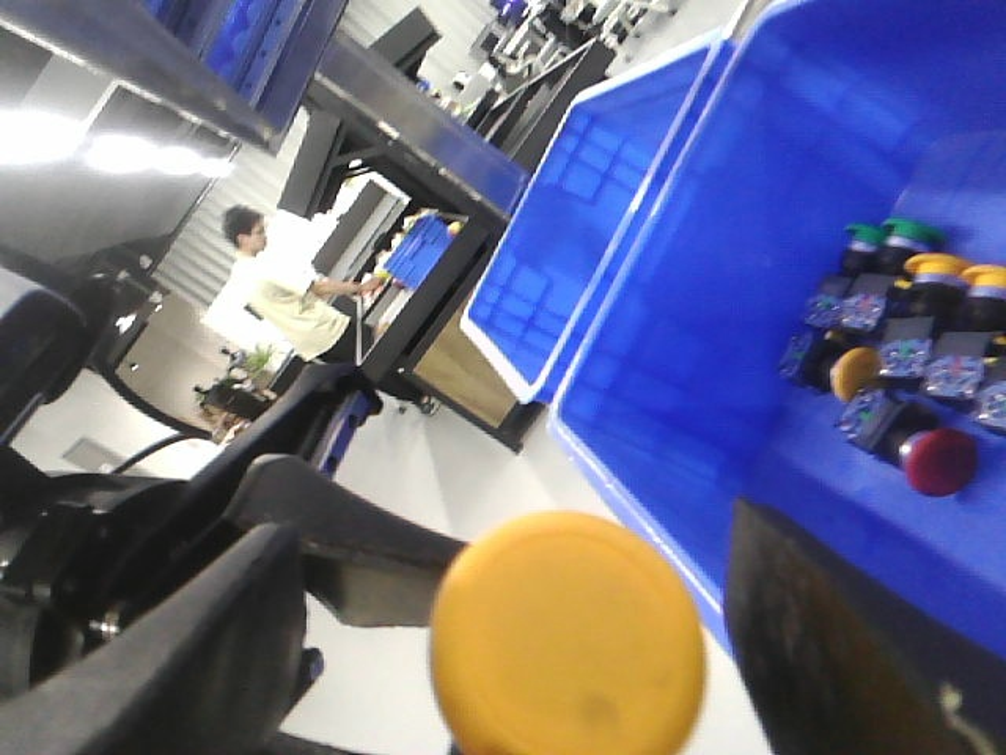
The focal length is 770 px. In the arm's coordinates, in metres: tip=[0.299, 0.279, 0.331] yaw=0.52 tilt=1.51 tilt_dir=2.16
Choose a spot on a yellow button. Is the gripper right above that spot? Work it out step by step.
Yellow button: pixel (568, 633)
Where the gripper would land: (518, 572)
Error right in the picture ~ 0.005 m
Error up in the picture ~ -0.012 m
Picture right, in the arm's axes = (cos(yaw), sin(yaw)) = (cos(0.52), sin(0.52)) = (0.868, 0.497)
Picture up, in the arm's axes = (-sin(yaw), cos(yaw)) = (-0.497, 0.868)
Move = error right * picture right + error up * picture up = 0.005 * (0.868, 0.497) + (-0.012) * (-0.497, 0.868) = (0.010, -0.008) m
Target = tip + move = (0.299, 0.279) + (0.010, -0.008) = (0.309, 0.271) m
Distance to move = sqrt(0.010**2 + (-0.008)**2) = 0.013 m
Lined up (within 0.02 m)? 0.013 < 0.02, so yes
